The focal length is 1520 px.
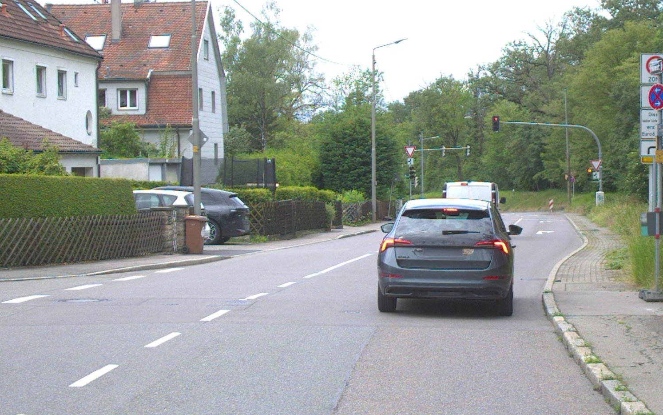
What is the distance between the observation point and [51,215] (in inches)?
1193

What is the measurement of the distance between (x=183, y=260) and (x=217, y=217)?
5912 millimetres

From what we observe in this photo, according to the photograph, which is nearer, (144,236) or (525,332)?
(525,332)

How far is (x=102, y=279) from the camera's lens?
86.3 ft

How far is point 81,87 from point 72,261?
31.4 metres

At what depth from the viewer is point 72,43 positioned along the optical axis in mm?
59745

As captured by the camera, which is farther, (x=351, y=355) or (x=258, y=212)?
(x=258, y=212)

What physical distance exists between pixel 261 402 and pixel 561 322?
314 inches

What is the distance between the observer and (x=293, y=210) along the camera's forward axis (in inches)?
1994

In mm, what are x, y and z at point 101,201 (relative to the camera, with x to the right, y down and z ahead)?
(-4888, -129, 32470)

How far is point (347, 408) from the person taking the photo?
36.4 feet

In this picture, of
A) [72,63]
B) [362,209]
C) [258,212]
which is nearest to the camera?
[258,212]

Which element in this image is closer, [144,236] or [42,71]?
[144,236]

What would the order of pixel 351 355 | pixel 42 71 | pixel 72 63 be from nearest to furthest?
pixel 351 355
pixel 42 71
pixel 72 63

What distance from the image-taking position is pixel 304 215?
53155 mm

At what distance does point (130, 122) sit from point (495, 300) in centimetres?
5734

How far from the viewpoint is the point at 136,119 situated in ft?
249

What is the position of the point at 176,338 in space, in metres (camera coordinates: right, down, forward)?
(-1.61, 1.34, 15.77)

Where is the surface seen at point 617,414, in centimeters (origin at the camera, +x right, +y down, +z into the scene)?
(205, 147, 1090)

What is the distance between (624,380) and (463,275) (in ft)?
20.7

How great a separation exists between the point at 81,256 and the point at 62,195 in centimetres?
128

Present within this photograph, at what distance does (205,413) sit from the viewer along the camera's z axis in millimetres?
10648

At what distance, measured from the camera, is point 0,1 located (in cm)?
5553
